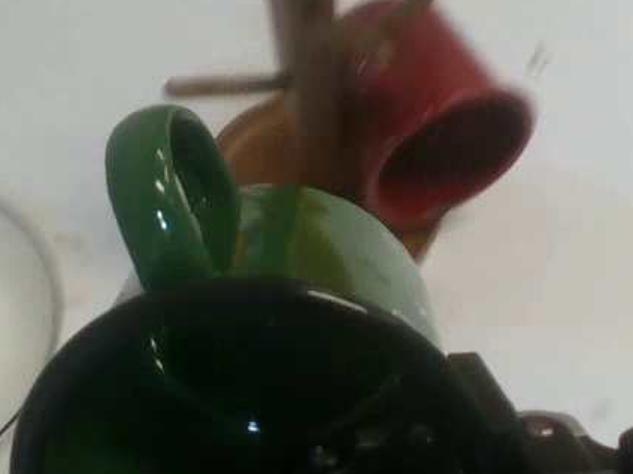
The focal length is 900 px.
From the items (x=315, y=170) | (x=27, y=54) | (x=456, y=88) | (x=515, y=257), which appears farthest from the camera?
(x=27, y=54)

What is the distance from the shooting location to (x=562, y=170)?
0.564m

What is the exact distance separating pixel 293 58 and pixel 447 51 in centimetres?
9.4

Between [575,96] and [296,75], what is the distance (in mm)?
254

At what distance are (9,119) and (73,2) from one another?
102 millimetres

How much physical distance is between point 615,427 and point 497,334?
78 millimetres

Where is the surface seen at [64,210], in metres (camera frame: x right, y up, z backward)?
(-0.156, 0.016, -0.557)

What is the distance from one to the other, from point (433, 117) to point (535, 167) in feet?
0.532

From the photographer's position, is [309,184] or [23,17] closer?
[309,184]

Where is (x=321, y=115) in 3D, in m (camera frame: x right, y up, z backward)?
(0.002, 0.059, -0.437)

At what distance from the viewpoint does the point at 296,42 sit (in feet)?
1.254

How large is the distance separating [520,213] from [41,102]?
316 millimetres

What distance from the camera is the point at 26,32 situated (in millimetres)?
619

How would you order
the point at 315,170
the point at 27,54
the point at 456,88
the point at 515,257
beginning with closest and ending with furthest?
1. the point at 456,88
2. the point at 315,170
3. the point at 515,257
4. the point at 27,54

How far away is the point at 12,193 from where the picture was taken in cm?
56.3

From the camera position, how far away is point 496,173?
499 millimetres

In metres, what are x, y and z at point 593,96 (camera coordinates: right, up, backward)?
(0.176, 0.090, -0.589)

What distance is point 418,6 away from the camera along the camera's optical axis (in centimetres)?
47.1

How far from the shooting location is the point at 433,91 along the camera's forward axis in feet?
1.407

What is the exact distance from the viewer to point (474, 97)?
1.407ft

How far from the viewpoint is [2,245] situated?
1.733 feet

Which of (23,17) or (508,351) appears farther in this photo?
(23,17)

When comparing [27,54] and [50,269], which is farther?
[27,54]
